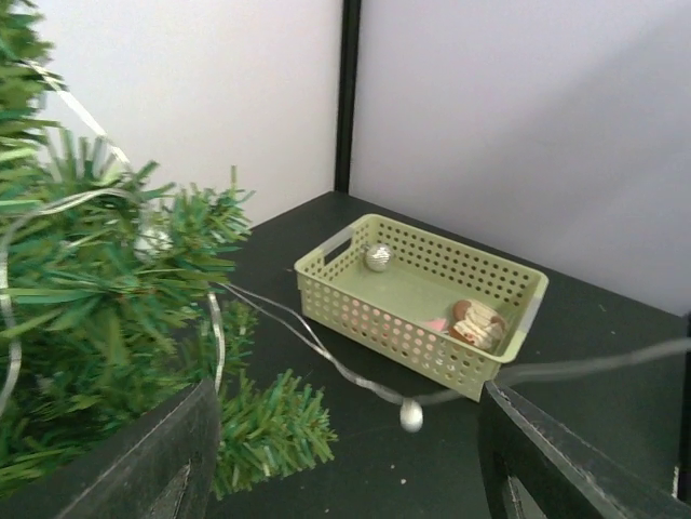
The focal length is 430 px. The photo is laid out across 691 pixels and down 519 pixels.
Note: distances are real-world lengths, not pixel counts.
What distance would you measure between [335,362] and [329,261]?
20.0cm

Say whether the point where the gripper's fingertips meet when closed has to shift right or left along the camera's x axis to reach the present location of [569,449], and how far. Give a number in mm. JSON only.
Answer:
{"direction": "right", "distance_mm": 33}

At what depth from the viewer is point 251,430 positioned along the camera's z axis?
0.20 m

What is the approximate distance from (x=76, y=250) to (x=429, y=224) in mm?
835

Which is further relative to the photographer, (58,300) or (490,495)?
(58,300)

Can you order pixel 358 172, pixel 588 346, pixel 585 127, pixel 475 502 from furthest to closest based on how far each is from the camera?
pixel 358 172 → pixel 585 127 → pixel 588 346 → pixel 475 502

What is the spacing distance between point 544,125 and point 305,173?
1.561 ft

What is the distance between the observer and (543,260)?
81.0 centimetres

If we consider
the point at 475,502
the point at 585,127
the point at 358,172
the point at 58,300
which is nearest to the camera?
the point at 58,300

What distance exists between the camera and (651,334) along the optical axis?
0.62m

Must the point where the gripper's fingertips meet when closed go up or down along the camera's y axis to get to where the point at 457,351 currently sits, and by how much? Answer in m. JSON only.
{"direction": "down", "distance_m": 0.068}

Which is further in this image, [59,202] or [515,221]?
[515,221]

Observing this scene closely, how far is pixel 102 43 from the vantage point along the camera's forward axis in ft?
1.68

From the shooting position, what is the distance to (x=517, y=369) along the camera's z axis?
55.0 centimetres

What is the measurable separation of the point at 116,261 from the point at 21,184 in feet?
0.13

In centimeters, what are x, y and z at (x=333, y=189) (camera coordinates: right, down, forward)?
(-3.3, -17.6, 102.9)

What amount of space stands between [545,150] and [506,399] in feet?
2.47

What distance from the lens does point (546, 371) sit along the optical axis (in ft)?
1.80

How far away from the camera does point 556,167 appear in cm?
73.1

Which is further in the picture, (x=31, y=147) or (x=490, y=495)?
(x=31, y=147)

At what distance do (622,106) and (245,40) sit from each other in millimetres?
596

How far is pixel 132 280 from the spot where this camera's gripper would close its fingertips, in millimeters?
74

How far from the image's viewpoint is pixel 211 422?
9.1 cm

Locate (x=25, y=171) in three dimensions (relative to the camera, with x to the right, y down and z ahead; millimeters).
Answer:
(-103, -29, 135)

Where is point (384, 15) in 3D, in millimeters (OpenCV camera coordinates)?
(73, -472, 806)

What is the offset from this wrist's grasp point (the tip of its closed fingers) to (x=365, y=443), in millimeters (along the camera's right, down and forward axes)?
(19, 159, 352)

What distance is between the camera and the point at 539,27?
663 millimetres
